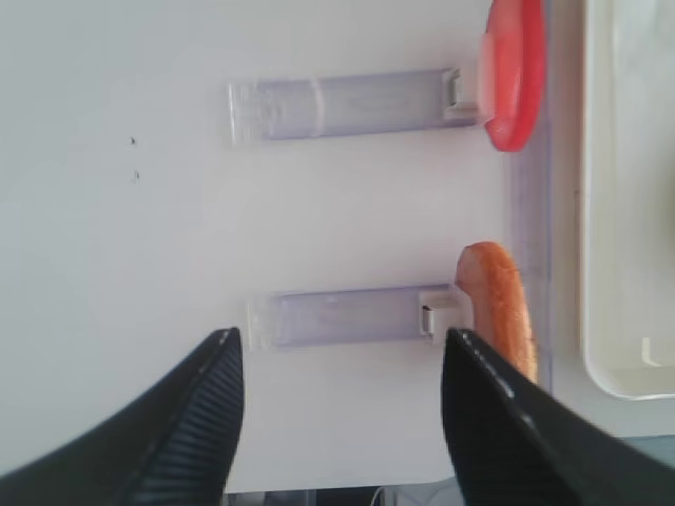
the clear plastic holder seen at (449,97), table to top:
0.056m
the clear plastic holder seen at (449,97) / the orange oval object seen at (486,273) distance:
0.111m
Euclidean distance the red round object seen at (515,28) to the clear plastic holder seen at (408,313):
0.170m
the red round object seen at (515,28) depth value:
0.231m
